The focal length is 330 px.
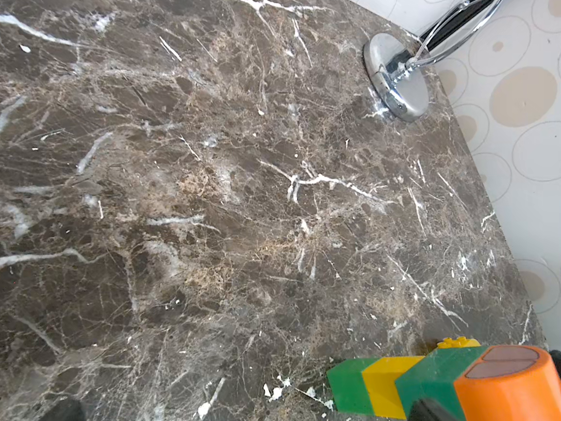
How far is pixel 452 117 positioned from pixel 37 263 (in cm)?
75.6

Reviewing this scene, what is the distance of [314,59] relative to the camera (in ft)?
1.503

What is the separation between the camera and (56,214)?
7.56 inches

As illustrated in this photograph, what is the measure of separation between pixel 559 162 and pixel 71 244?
81.8 cm

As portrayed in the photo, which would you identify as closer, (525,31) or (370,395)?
(370,395)

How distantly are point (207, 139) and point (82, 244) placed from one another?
0.139 m

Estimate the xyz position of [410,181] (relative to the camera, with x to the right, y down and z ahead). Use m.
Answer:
(0.188, -0.038, 0.511)

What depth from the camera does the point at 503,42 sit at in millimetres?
742

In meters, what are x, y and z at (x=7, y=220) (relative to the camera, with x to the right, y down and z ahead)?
(-0.161, 0.005, 0.175)

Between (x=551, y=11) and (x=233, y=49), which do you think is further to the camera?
(x=551, y=11)

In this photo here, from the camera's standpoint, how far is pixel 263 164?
32.6cm

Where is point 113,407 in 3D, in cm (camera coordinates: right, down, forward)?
(-9.9, 10.9, 17.6)

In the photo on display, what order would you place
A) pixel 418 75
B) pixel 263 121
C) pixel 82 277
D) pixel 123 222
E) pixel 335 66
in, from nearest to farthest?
pixel 82 277 < pixel 123 222 < pixel 263 121 < pixel 335 66 < pixel 418 75

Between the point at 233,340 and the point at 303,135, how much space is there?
23.1 centimetres

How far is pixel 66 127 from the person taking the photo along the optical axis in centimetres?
21.5

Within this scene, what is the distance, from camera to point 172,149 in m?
0.265

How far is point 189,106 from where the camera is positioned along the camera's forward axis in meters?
0.292

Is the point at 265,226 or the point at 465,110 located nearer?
the point at 265,226

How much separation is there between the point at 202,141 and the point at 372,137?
281mm

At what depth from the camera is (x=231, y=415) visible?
8.62 inches

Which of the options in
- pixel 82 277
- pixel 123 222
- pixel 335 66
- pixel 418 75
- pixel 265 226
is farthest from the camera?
pixel 418 75

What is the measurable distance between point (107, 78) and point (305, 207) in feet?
0.684

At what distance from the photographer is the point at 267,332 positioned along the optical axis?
0.861ft
